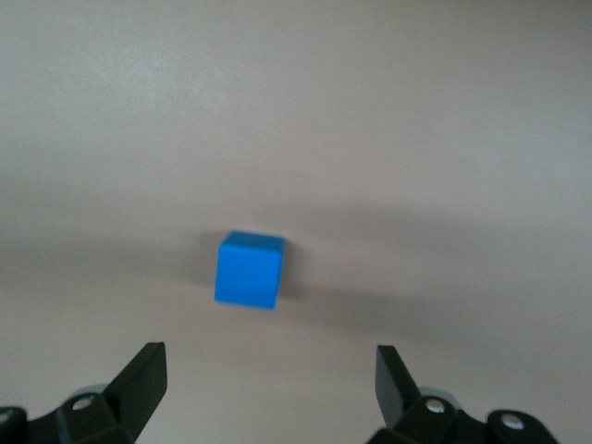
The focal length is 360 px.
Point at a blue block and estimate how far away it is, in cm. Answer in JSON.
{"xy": [250, 258], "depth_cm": 28.4}
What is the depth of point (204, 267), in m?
0.332
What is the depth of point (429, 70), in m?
0.293
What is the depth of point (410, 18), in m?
0.284
